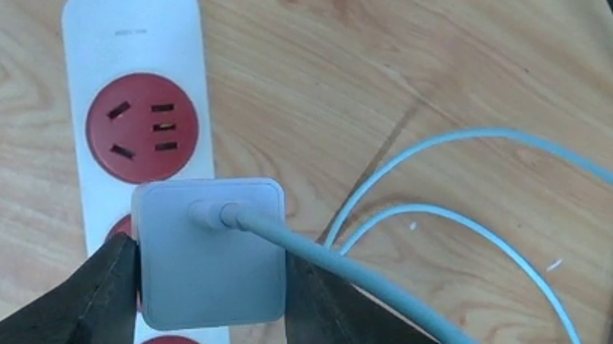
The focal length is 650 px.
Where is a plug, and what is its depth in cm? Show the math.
Location: (214, 269)
Opposite edges: (207, 179), (214, 324)
Size in pixels = √((214 - 207)² + (324 - 179)²) = 145 px
True size ≈ 3.1 cm
Depth = focal length · true size / size in pixels = 650 · 3.1 / 145 = 13.9 cm
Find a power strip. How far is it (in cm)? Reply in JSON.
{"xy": [129, 21], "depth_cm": 21.2}
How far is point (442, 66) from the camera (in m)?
0.25
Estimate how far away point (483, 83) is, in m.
0.26
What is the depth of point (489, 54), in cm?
25.6
